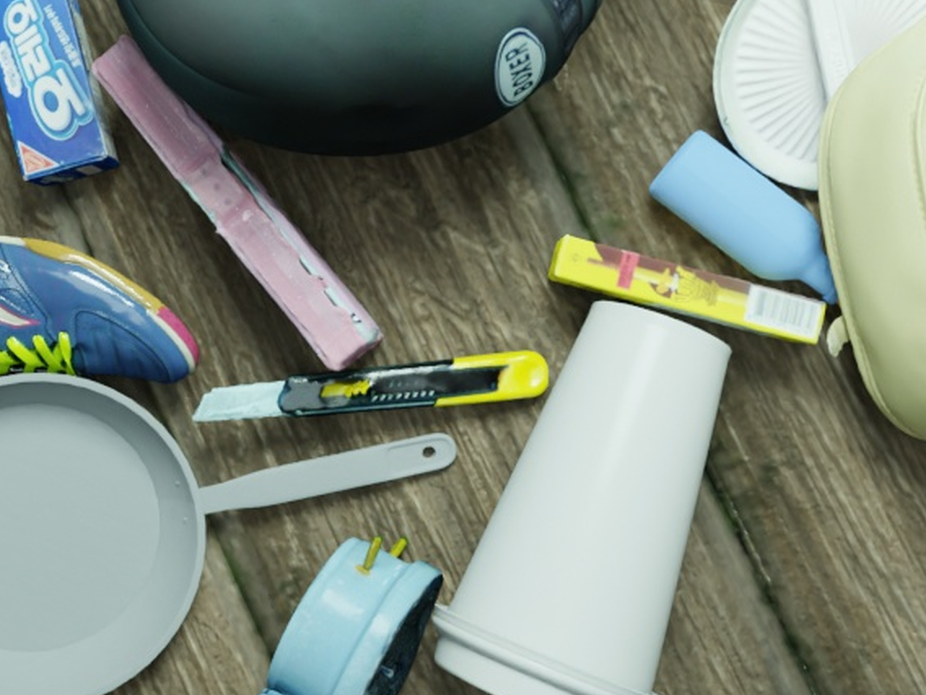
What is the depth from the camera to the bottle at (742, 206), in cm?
86.8
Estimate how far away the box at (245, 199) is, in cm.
89.1
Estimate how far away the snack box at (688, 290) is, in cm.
86.6
